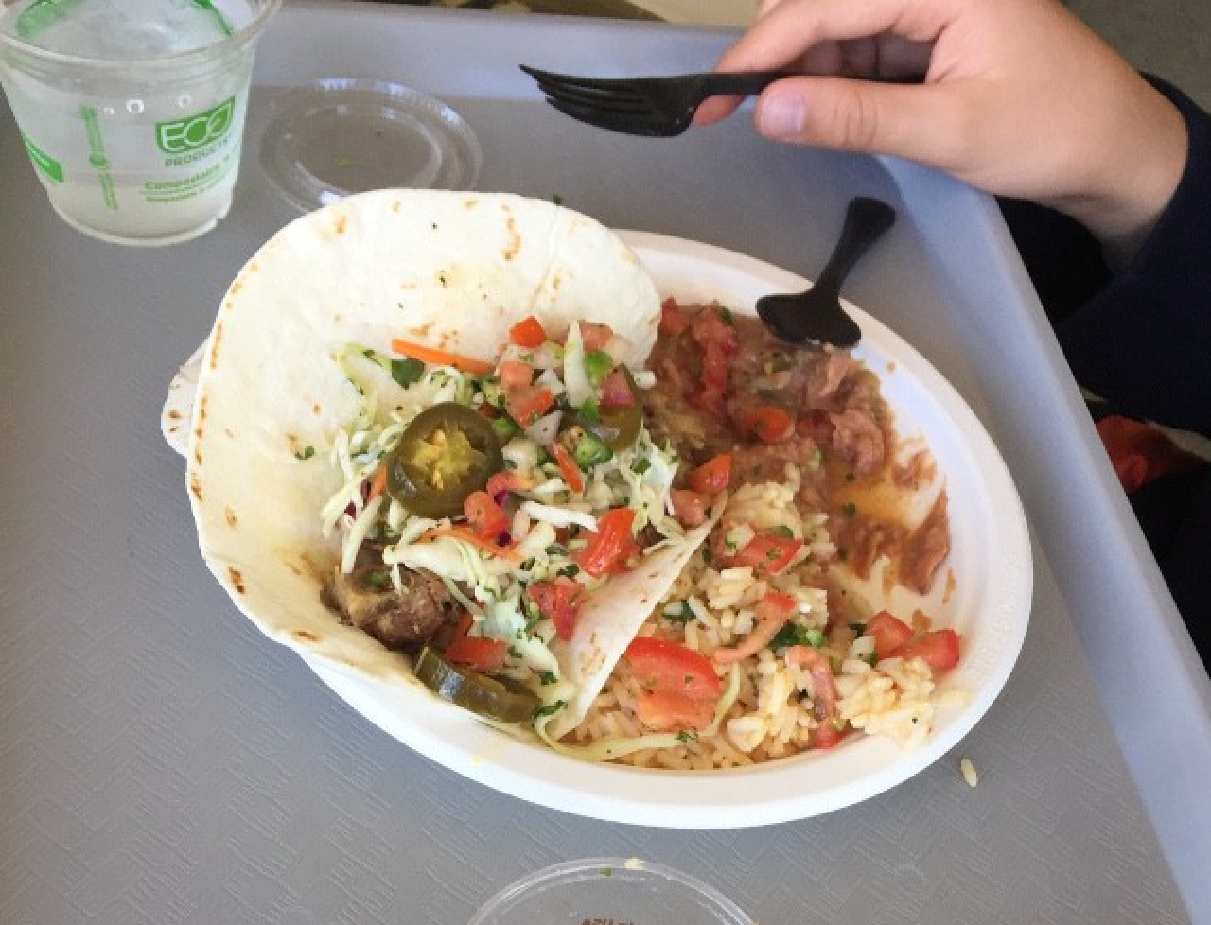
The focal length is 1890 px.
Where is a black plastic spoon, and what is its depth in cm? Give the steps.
Position in the image: (825, 294)
Endpoints: (789, 343), (882, 203)
Span in the image = √((882 − 789)² + (343 − 203)²) = 168 px
True span ≈ 6.1 cm
Depth = focal length × true span / span in the image = 1890 × 6.1 / 168 = 68.6 cm
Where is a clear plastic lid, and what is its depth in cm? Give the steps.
Position in the image: (366, 142)
Endpoints: (262, 140), (477, 142)
Span in the image = √((477 − 262)² + (142 − 140)²) = 215 px
True span ≈ 8.4 cm
Depth = focal length × true span / span in the image = 1890 × 8.4 / 215 = 73.8 cm
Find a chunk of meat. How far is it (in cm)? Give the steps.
Position in the image: (390, 604)
Endpoints: (324, 591), (456, 617)
Span in the image = √((456 − 324)² + (617 − 591)²) = 135 px
True span ≈ 4.1 cm
Depth = focal length × true span / span in the image = 1890 × 4.1 / 135 = 57.4 cm
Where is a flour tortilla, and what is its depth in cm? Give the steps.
Position in the image: (313, 400)
Endpoints: (210, 566), (532, 199)
Span in the image = √((532 − 210)² + (566 − 199)²) = 488 px
True span ≈ 15.7 cm
Depth = focal length × true span / span in the image = 1890 × 15.7 / 488 = 60.8 cm
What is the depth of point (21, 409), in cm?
62.8
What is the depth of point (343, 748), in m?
0.57
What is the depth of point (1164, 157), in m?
0.74
